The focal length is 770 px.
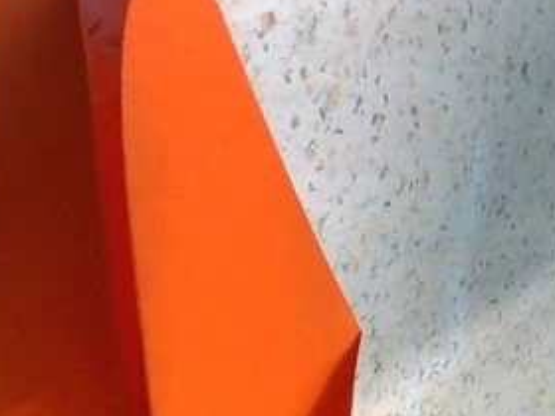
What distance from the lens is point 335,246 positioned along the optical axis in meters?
0.16

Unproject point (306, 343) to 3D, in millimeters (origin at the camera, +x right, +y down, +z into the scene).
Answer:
(5, 27, 157)

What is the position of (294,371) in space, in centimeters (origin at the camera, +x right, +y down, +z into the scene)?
(0.3, 3.3, 15.5)

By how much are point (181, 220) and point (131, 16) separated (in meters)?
0.03

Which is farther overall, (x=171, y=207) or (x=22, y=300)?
(x=171, y=207)

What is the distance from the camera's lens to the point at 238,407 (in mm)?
143

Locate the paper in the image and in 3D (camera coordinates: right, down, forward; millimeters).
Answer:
[197, 266], at (-13, 10, 126)

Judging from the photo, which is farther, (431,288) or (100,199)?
(431,288)

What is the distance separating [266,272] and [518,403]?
0.18 metres

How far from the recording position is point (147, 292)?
0.12 meters

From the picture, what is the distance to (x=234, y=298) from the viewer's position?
0.443ft

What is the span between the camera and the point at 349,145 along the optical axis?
0.16m

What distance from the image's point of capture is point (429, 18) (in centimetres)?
17.1

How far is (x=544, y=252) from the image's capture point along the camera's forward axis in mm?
268

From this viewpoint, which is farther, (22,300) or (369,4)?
(369,4)

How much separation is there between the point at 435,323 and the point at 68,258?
0.13 meters

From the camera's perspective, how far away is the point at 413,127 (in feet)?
0.58

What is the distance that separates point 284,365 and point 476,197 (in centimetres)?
8.5
